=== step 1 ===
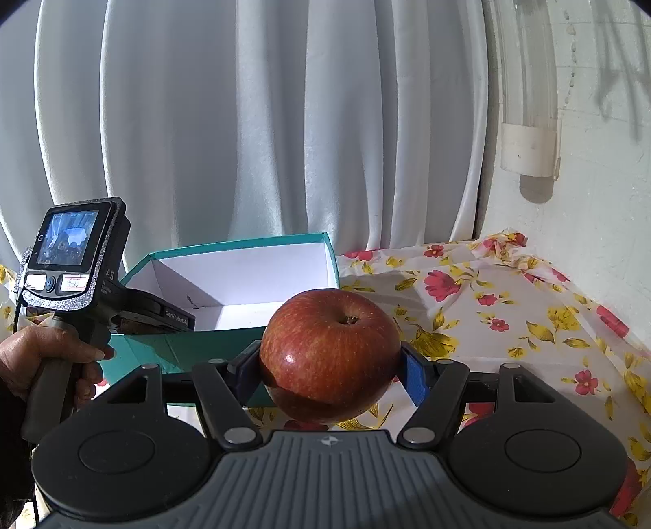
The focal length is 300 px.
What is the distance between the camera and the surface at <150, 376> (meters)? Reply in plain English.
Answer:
Relative to the camera, the surface at <150, 376> sits at a depth of 0.077 meters.
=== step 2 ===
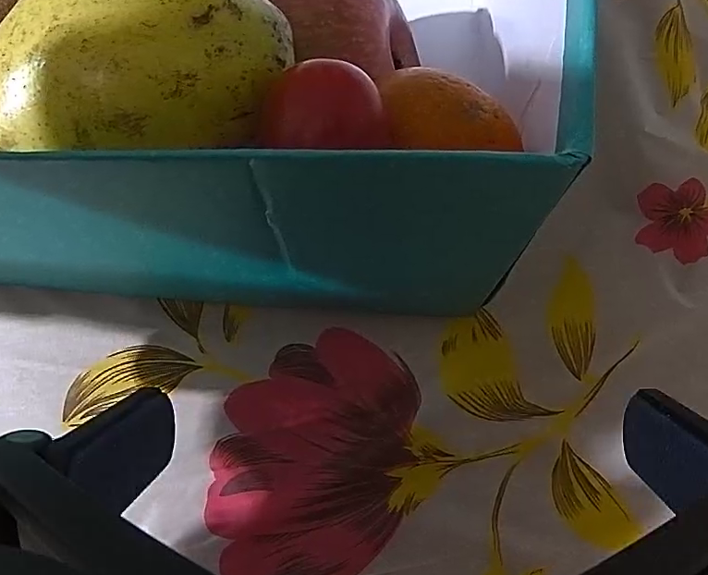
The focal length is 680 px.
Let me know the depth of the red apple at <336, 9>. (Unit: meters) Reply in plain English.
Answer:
From the look of it, the red apple at <336, 9> is 0.156 meters from the camera.
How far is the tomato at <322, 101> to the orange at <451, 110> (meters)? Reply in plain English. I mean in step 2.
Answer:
A straight line from the tomato at <322, 101> to the orange at <451, 110> would be 0.031 meters long.
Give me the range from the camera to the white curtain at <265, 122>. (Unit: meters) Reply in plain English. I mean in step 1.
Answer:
In camera coordinates, the white curtain at <265, 122> has a depth of 0.430 meters.
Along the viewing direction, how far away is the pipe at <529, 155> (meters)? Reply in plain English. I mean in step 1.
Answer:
The photo places the pipe at <529, 155> at a depth of 0.368 meters.
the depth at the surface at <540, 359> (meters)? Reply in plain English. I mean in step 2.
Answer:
The surface at <540, 359> has a depth from the camera of 0.203 meters.
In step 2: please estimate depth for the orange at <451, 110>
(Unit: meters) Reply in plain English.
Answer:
The orange at <451, 110> is at a depth of 0.139 meters.
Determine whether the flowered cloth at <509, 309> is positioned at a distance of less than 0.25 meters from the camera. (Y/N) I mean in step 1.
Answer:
N.
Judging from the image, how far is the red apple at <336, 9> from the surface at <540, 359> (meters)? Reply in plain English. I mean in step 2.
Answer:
Measured in 3D, the distance from the red apple at <336, 9> to the surface at <540, 359> is 0.117 meters.
